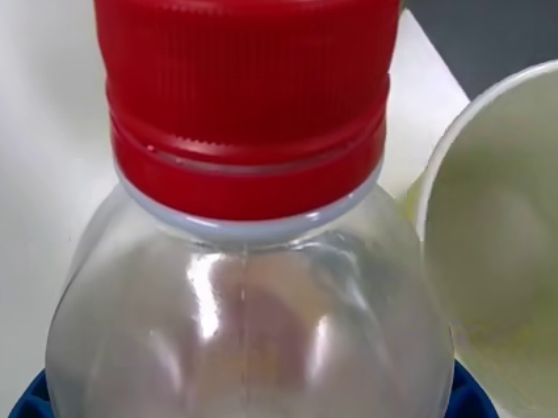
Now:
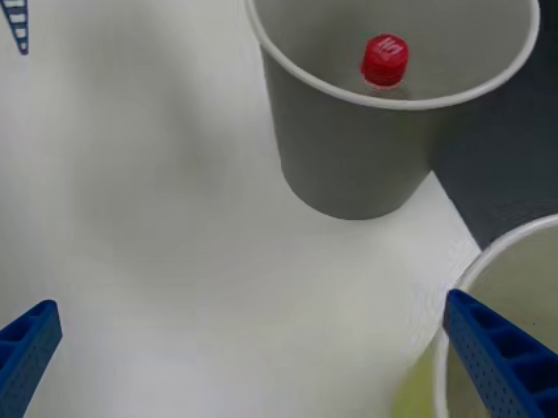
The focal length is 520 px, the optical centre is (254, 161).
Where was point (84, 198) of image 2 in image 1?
[51, 90]
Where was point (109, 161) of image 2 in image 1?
[67, 47]
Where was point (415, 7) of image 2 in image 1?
out of view
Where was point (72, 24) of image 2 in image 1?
out of view
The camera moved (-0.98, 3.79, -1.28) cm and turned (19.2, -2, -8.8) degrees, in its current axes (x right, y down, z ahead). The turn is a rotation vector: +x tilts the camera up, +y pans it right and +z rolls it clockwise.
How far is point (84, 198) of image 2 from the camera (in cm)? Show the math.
Same point in image 1: (51, 90)
Lens distortion: small
Without the rotation = (51, 90) rotated by (-19.2, 2, 8.8) degrees = (71, 236)
Shift in y = 236 - 198 = 38 px
Pixels from centre = 236 - 161 = 75 px
Depth = (focal length · move down - pixels from centre · move ahead) / shift = (520 · 3.79 - 75 · (-1.28)) / 38 = (1970.8 - (-96)) / 38 = 2066.8 / 38 = 54.4 cm
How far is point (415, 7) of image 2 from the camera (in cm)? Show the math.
Same point in image 1: out of view, so can't triangulate
Estimated depth ≈ 48.3 cm
